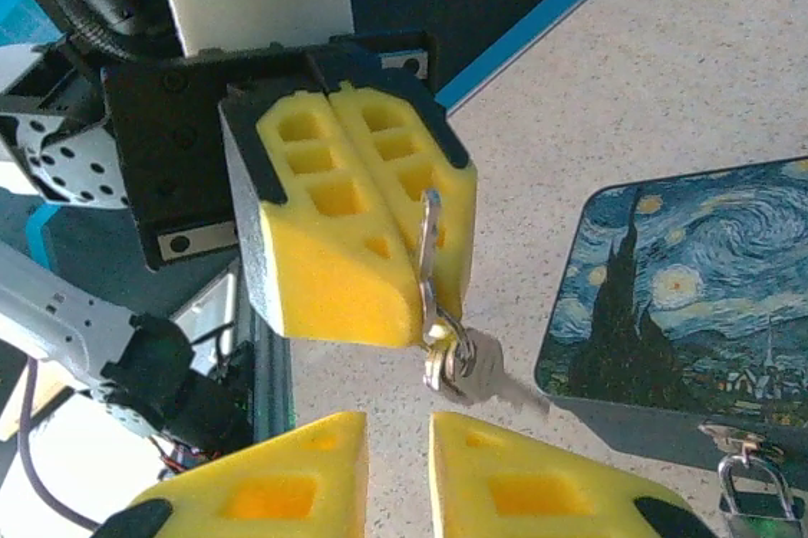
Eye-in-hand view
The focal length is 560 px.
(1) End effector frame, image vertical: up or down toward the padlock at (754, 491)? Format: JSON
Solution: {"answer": "down"}
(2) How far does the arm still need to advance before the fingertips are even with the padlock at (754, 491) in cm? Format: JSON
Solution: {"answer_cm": 10.3}
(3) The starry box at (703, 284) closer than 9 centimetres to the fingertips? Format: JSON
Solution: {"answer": false}
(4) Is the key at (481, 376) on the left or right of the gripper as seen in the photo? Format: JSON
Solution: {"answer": "right"}
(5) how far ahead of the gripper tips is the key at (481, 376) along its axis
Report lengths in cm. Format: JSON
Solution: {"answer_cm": 2.7}
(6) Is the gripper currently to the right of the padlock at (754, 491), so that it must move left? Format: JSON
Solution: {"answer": false}
